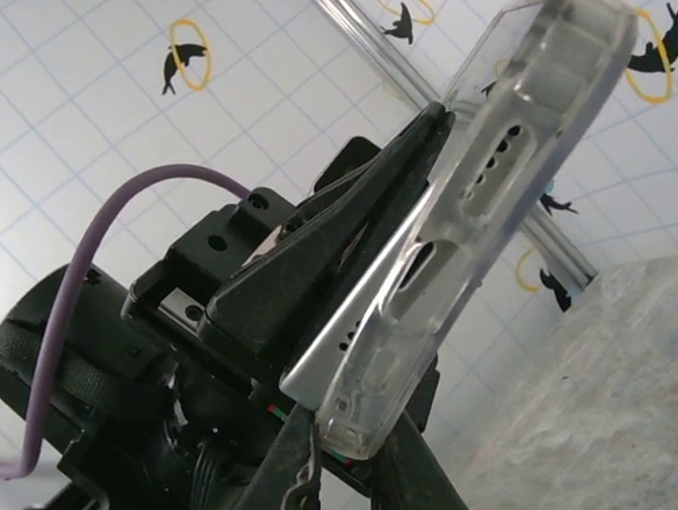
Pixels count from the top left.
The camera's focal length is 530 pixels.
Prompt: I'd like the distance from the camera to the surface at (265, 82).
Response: 80.3 cm.

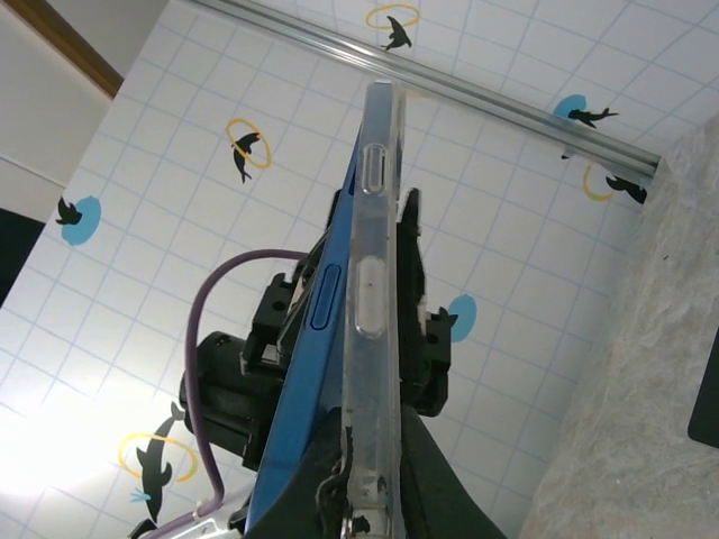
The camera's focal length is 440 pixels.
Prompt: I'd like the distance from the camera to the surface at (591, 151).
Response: 76.0 cm.

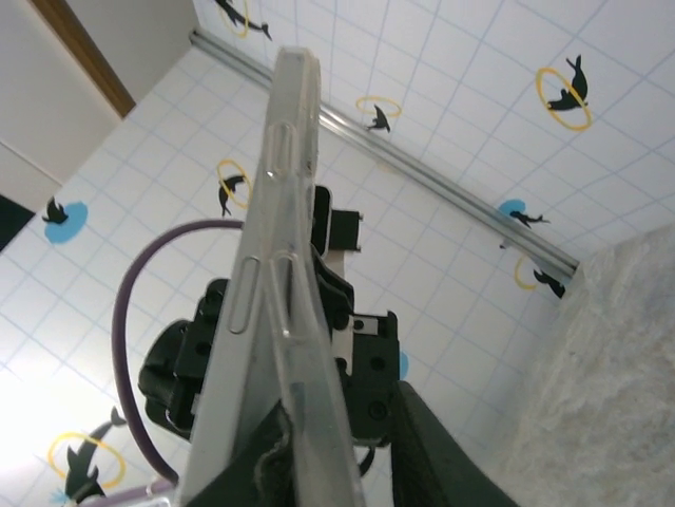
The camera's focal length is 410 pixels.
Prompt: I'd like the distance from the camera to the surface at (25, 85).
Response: 174.7 cm.

